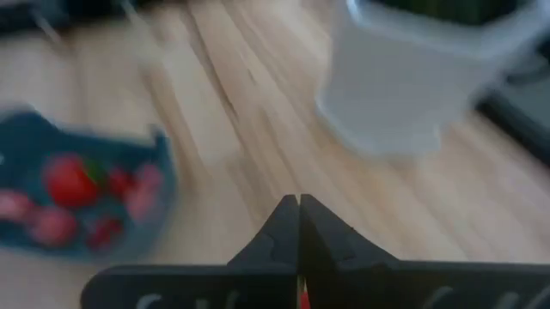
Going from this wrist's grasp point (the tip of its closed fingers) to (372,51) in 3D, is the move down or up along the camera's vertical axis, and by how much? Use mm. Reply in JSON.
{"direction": "up", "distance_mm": 86}

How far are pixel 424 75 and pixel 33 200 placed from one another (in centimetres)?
31.4

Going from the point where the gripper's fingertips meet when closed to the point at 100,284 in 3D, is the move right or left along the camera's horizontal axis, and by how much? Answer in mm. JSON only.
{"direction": "left", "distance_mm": 32}

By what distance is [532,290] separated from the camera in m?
0.036

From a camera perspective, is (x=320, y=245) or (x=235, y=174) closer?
(x=320, y=245)

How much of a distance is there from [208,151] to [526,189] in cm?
29.7

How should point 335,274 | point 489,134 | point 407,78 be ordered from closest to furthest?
1. point 335,274
2. point 407,78
3. point 489,134

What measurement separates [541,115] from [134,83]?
448 millimetres

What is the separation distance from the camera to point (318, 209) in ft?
0.298

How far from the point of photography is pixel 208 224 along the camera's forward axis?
23.1 cm

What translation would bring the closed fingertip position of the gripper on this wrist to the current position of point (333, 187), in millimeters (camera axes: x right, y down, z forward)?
(44, 10, 142)

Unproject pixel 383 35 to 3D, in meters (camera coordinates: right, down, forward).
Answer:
(0.067, -0.072, 0.166)

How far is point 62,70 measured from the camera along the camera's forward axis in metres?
0.337

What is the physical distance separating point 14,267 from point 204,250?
14.2cm

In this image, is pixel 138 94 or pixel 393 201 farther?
pixel 138 94

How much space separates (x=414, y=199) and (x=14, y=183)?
344 millimetres

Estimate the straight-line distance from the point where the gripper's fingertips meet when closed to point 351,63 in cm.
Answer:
13.1

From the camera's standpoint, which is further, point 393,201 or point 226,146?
point 226,146

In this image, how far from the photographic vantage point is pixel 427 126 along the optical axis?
0.236 metres

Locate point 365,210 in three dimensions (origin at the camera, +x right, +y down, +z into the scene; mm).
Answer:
(80, 47, 239)

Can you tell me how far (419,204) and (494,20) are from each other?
0.145 metres

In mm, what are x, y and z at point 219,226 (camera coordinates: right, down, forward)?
(-44, 58, 230)

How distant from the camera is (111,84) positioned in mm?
323

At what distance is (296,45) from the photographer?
1.214 ft

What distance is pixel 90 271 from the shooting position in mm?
208

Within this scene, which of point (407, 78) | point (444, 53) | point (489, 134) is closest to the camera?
point (444, 53)

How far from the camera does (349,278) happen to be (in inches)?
2.09
